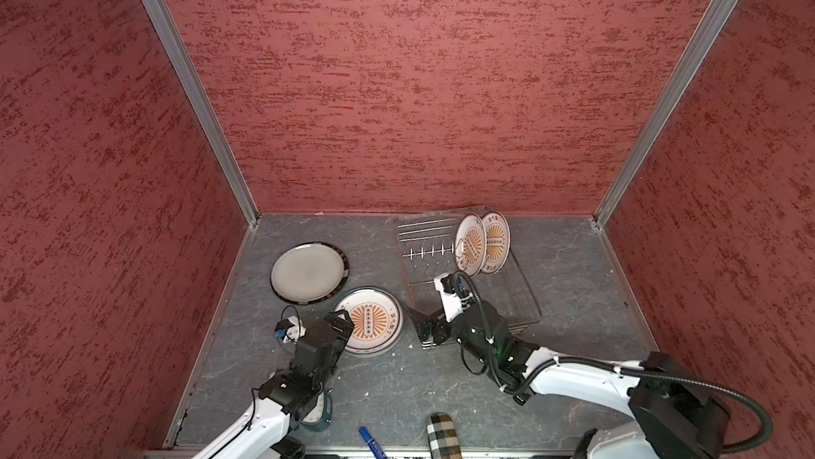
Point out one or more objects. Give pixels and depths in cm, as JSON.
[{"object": "dark rimmed cream plate", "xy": [305, 273], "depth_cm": 105.6}, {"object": "white grey line plate", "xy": [311, 272], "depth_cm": 105.7}]
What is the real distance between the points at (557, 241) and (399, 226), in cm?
52.4
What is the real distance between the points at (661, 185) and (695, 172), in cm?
12.0
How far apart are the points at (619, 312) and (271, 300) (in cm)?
97.3
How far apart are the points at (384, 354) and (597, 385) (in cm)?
52.3
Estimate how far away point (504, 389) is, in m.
0.62
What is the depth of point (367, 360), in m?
0.92
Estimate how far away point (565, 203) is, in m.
1.25
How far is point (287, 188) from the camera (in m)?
1.20
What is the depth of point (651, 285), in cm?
104.4
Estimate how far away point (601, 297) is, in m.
1.05
